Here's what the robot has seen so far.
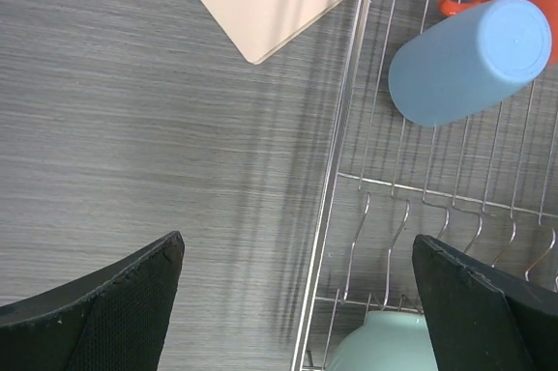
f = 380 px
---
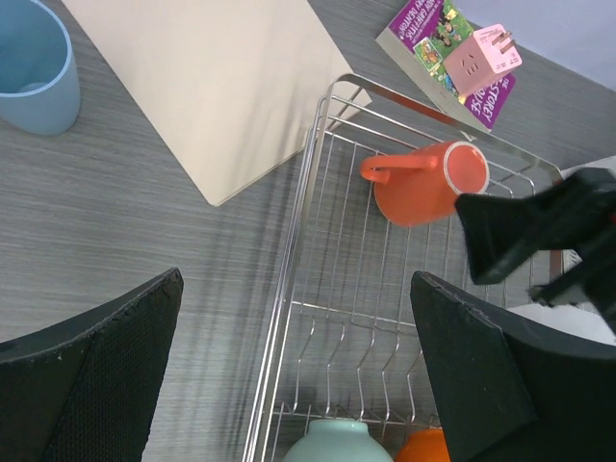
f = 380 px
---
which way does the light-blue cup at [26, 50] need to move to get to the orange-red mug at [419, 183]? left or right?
Right

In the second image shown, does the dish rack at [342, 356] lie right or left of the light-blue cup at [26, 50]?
Right

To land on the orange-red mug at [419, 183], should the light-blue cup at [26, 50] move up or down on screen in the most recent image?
Down

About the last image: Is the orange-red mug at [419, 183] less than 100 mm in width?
Yes

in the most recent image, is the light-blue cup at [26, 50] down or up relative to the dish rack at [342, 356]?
Up

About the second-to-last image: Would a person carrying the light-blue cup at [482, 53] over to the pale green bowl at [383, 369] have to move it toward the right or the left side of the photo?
Left

